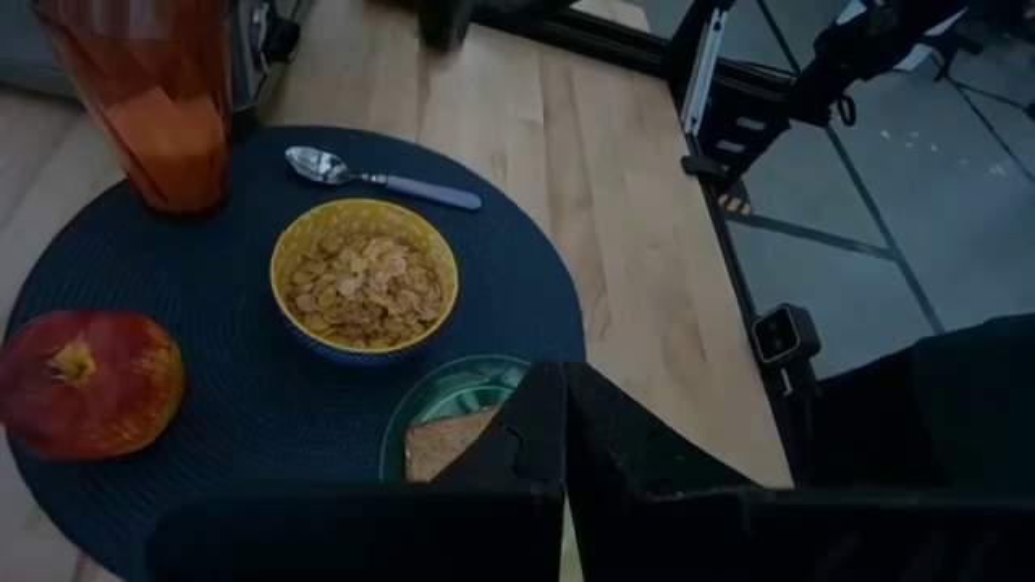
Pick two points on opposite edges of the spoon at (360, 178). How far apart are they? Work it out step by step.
True size ~ 16.0 cm
Endpoints: (287, 157), (472, 210)
Size in the image = sqrt((472 - 287)**2 + (210 - 157)**2) = 192 px
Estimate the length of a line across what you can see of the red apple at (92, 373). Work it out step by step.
True size ~ 6.9 cm
Endpoints: (92, 312), (92, 458)
Size in the image = 458 - 312 = 146 px
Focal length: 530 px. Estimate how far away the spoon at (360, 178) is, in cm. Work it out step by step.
Distance from the camera = focal length * true size / size in the image = 530 * 16.0 / 192 = 44.2 cm
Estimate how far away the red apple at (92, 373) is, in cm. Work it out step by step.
Distance from the camera = focal length * true size / size in the image = 530 * 6.9 / 146 = 25.0 cm
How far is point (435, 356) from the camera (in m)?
0.390
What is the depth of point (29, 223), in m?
0.347
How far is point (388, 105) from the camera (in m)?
0.524
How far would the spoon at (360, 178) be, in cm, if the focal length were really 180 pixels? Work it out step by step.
Distance from the camera = focal length * true size / size in the image = 180 * 16.0 / 192 = 15.0 cm
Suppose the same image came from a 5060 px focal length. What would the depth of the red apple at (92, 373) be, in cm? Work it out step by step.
Distance from the camera = focal length * true size / size in the image = 5060 * 6.9 / 146 = 239.1 cm
